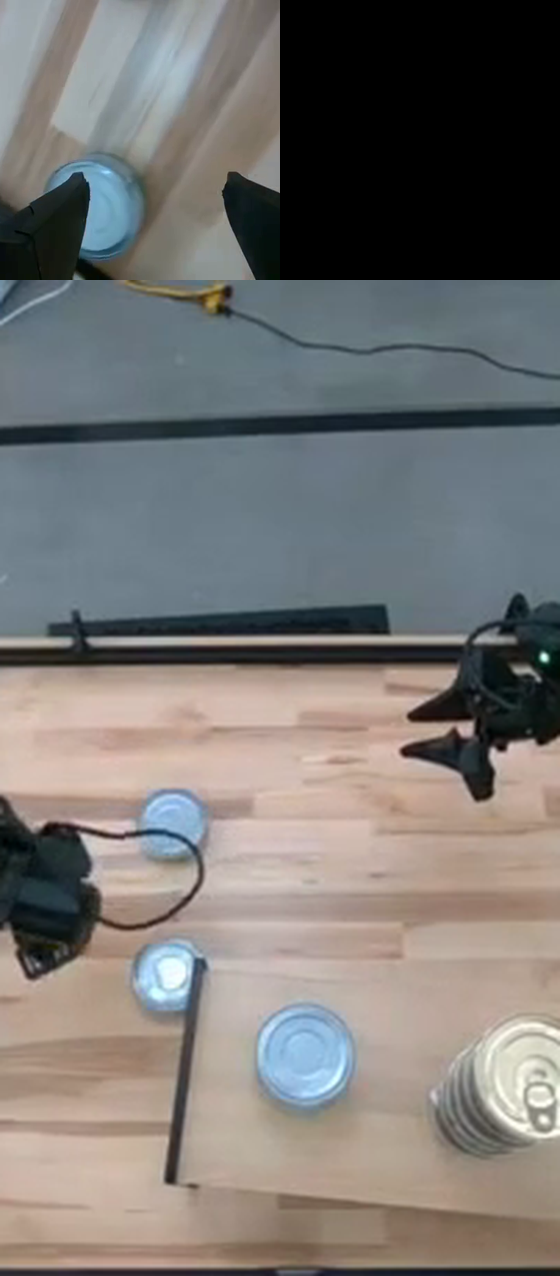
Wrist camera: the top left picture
Query: quick check: the silver tin seen at (95, 203) left or right of the tool tip
Result: Left.
Query: how far ahead along the gripper direction is the silver tin seen at (95, 203)
A rough figure will do. Spell it out.
Result: Three inches.
